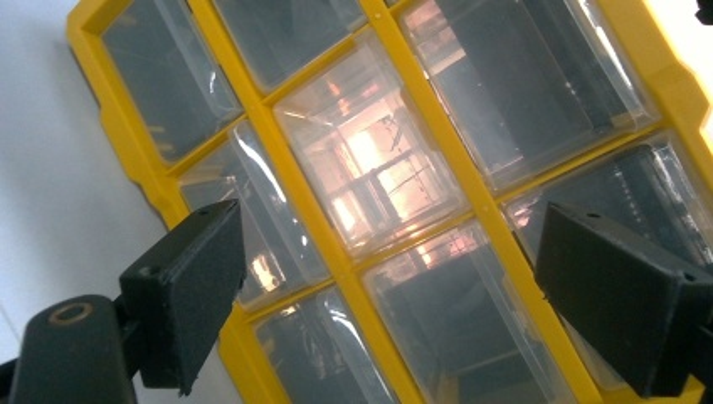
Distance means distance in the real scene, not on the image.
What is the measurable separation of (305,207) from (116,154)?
0.501ft

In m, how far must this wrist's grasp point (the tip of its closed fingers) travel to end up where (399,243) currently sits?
0.115

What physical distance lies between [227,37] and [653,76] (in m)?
0.235

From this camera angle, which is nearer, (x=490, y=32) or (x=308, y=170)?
(x=490, y=32)

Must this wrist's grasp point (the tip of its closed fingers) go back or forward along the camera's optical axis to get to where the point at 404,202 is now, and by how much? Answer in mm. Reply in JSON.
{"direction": "forward", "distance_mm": 108}

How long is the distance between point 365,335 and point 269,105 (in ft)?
0.525

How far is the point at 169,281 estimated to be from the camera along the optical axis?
6.3cm

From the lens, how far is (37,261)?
0.196 metres

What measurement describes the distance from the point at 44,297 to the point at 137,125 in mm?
128

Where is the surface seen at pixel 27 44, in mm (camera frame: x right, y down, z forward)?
(-224, -107, 249)

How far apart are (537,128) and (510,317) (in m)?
0.103

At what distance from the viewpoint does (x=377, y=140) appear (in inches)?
8.66

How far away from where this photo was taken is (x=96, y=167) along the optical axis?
0.820 ft

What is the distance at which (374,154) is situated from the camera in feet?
0.729

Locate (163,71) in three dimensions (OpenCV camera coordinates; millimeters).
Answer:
(-135, -91, 256)

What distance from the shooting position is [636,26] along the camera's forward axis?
16.6 cm

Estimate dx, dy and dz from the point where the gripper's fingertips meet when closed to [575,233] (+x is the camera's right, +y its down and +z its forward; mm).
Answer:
(40, 1, -31)

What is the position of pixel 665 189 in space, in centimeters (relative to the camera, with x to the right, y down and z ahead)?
(14.9, -0.6, 17.5)

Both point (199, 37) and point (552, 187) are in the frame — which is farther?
point (199, 37)

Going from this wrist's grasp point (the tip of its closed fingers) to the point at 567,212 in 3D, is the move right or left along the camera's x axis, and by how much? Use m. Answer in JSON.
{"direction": "right", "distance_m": 0.040}

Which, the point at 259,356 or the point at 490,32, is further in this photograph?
the point at 259,356

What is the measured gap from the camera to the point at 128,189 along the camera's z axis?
26.4 cm

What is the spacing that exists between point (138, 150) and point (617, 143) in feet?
0.964

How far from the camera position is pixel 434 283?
0.724 feet

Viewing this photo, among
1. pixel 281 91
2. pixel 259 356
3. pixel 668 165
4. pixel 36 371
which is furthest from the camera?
pixel 259 356

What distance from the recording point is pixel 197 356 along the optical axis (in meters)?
0.073

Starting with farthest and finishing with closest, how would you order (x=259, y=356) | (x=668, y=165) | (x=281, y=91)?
1. (x=259, y=356)
2. (x=281, y=91)
3. (x=668, y=165)
